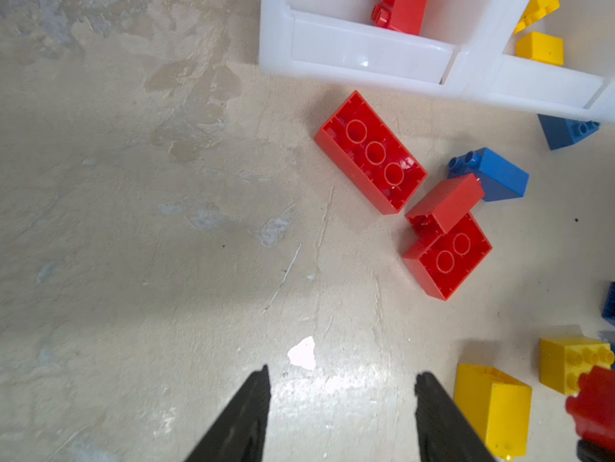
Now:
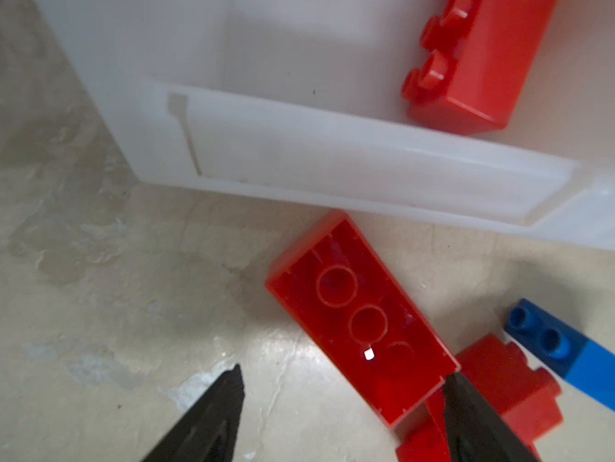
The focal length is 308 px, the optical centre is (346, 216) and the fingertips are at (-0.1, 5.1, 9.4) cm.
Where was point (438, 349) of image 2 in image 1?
[415, 163]
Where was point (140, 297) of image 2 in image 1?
[234, 169]
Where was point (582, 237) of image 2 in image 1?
[465, 88]
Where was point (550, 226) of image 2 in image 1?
[451, 82]
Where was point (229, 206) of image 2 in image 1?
[283, 110]
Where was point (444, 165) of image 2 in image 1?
[400, 47]
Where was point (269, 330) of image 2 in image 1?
[314, 186]
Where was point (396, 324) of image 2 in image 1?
[390, 152]
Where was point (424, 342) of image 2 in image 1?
[406, 161]
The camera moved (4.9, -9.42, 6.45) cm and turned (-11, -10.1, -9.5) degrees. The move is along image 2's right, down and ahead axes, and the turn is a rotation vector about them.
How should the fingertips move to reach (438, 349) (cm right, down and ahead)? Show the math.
Same point in image 1: (415, 163)
Lens distortion: small
With the camera's turn undone = (415, 163) rotated by (11, 10.1, 9.5) degrees = (495, 113)
Shift in y = 113 - 349 = -236 px
Pixels from centre = 113 - 216 = -103 px
Depth = (focal length · move down - pixels from centre · move ahead) / shift = (308 · (-9.42) - (-103) · 6.45) / (-236) = (-2901.36 - (-664.35)) / (-236) = -2237.01 / (-236) = 9.5 cm
Right of the camera ≈ 2.9 cm
Down from the camera ≈ 3.8 cm
Offset = (right, down, depth) - fingertips = (2.9, 3.8, 9.5) - (-0.1, 5.1, 9.4) = (3.0, -1.3, 0.1) cm
Between the fingers? maybe
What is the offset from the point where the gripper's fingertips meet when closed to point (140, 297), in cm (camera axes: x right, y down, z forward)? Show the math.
Same point in image 1: (234, 169)
Lens distortion: small
With the camera's turn undone = (234, 169) rotated by (11, 10.1, 9.5) degrees = (302, 96)
Shift in y = 96 - 297 = -201 px
Pixels from centre = 96 - 216 = -120 px
Depth = (focal length · move down - pixels from centre · move ahead) / shift = (308 · (-9.42) - (-120) · 6.45) / (-201) = (-2901.36 - (-774)) / (-201) = -2127.36 / (-201) = 10.6 cm
Right of the camera ≈ -7.1 cm
Down from the camera ≈ 2.6 cm
Offset = (right, down, depth) - fingertips = (-7.1, 2.6, 10.6) - (-0.1, 5.1, 9.4) = (-7.0, -2.5, 1.2) cm
Between the fingers? no
